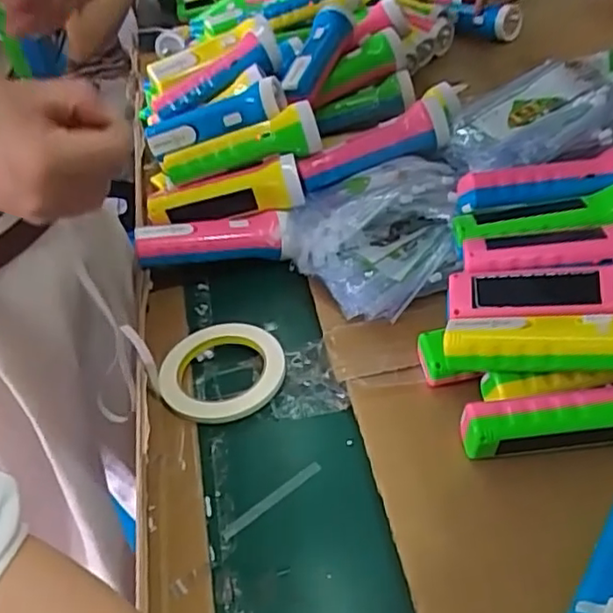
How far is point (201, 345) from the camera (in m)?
0.57
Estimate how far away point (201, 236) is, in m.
0.66
